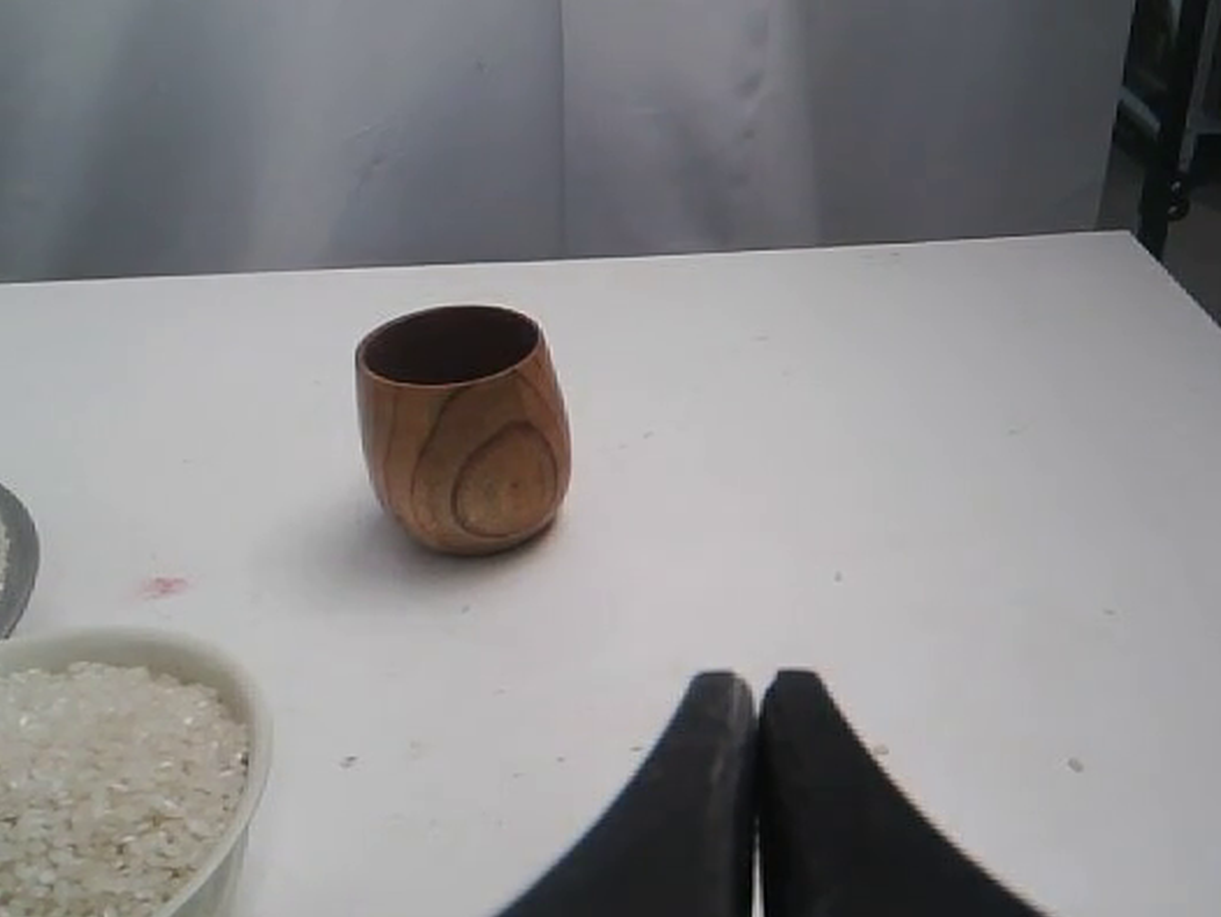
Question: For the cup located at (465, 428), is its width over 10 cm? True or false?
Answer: False.

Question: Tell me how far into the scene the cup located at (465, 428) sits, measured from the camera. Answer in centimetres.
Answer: 39.5

